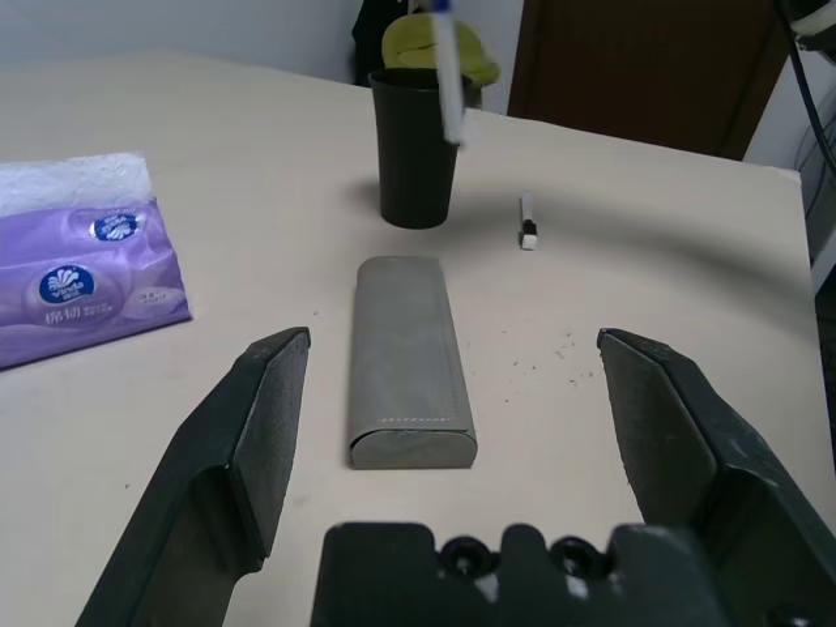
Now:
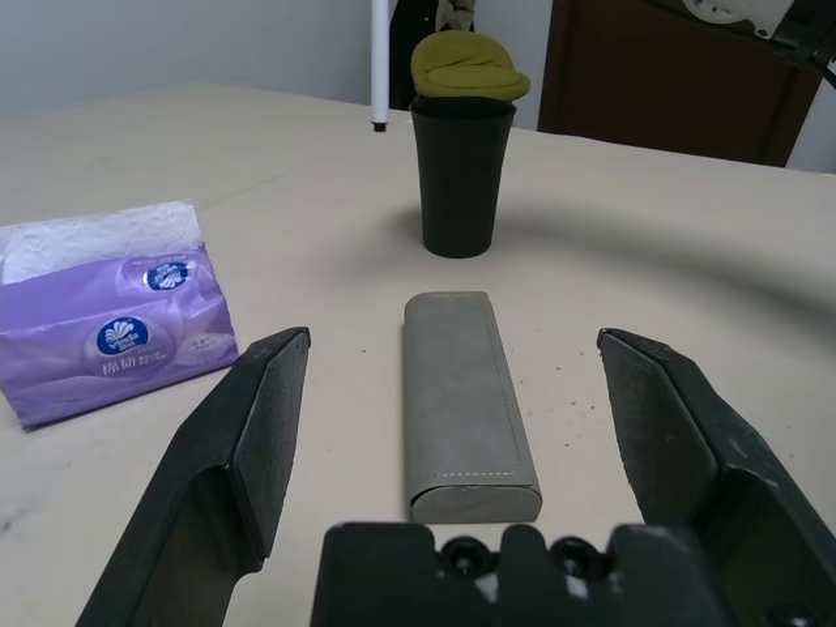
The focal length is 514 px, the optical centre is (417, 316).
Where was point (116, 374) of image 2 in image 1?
[60, 324]
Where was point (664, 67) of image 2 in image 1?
[631, 61]
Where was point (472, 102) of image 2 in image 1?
[431, 74]
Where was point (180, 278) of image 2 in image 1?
[129, 230]
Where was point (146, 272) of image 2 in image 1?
[94, 222]
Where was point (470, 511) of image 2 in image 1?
[409, 456]
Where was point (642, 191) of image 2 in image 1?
[597, 173]
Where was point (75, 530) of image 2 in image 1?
[12, 473]
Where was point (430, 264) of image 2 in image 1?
[386, 233]
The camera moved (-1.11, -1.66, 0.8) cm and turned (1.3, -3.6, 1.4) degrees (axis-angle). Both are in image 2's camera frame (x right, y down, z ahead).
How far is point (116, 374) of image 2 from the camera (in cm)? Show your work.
Same point in image 1: (60, 324)
Lens distortion: small
Corrected for the turn = (60, 324) rotated by (-1.3, 3.6, -1.4) degrees = (106, 343)
Disparity in y = 343 - 374 = -31 px
Pixels from centre = 343 - 316 = 27 px
Depth = (focal length * move down - pixels from centre * move ahead) / disparity = (514 * (-1.66) - 27 * 0.8) / (-31) = (-853.24 - 21.6) / (-31) = -874.84 / (-31) = 28.2 cm
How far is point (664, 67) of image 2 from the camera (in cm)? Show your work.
Same point in image 1: (631, 61)
Lens distortion: small
Corrected for the turn = (631, 61) rotated by (-1.3, 3.6, -1.4) degrees = (661, 63)
Disparity in y = 63 - 67 = -4 px, too small to triangulate
Depth: about 190.8 cm
